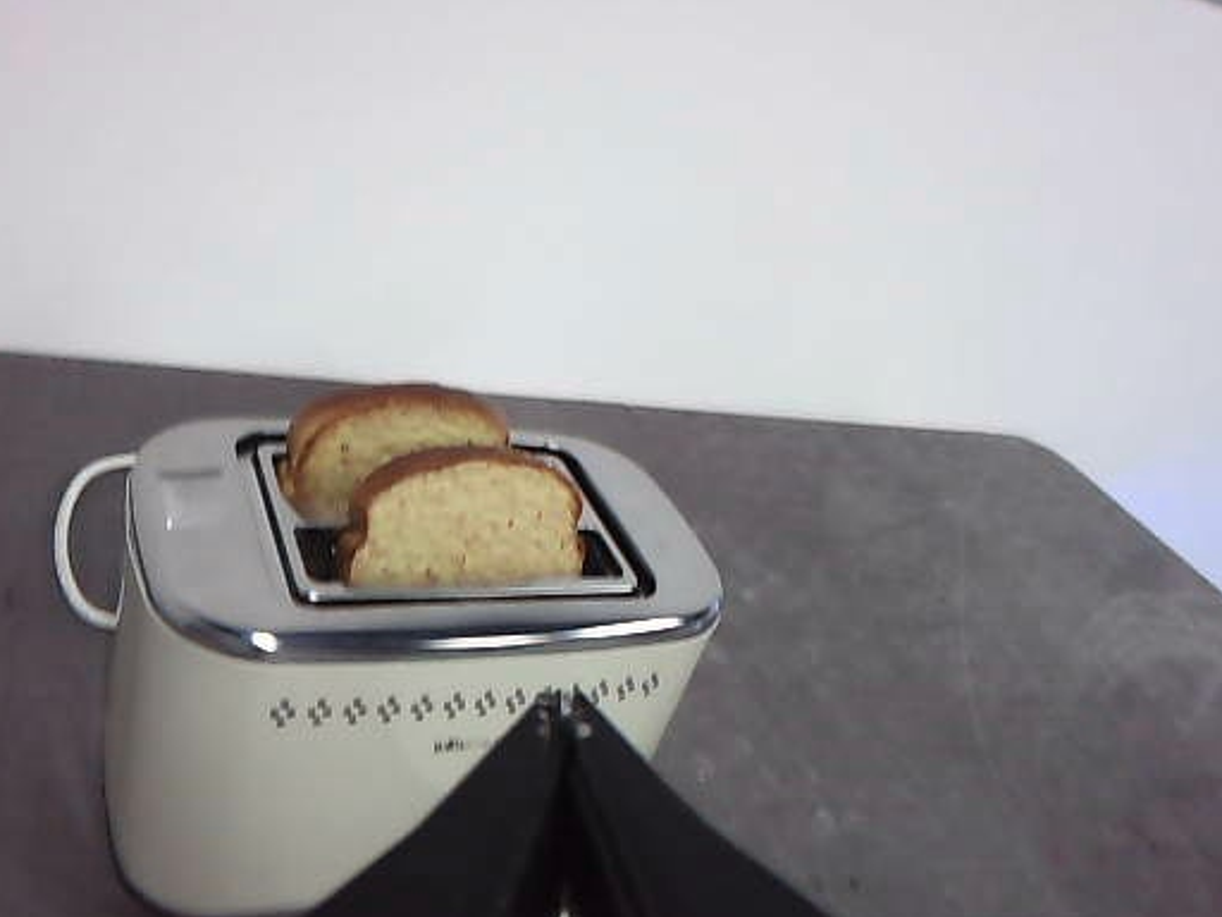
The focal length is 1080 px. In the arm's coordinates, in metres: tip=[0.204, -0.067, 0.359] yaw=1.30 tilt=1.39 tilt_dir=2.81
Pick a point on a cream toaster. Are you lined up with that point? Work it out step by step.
Cream toaster: pixel (409, 724)
Going straight down, the gripper lands: below the picture
Offset right in the picture ≈ -0.002 m
Offset up in the picture ≈ 0.221 m
Picture right, in the arm's axes = (cos(yaw), sin(yaw)) = (cos(1.30), sin(1.30)) = (0.267, 0.964)
Picture up, in the arm's axes = (-sin(yaw), cos(yaw)) = (-0.964, 0.267)
Move = offset right * picture right + offset up * picture up = -0.002 * (0.267, 0.964) + 0.221 * (-0.964, 0.267) = (-0.214, 0.057) m
Goal = tip + move = (0.204, -0.067) + (-0.214, 0.057) = (-0.010, -0.010) m
Length of the move = sqrt((-0.214)^2 + 0.057^2) = 0.221 m
Lined up (within 0.02 m)? 0.221 >= 0.02, so no
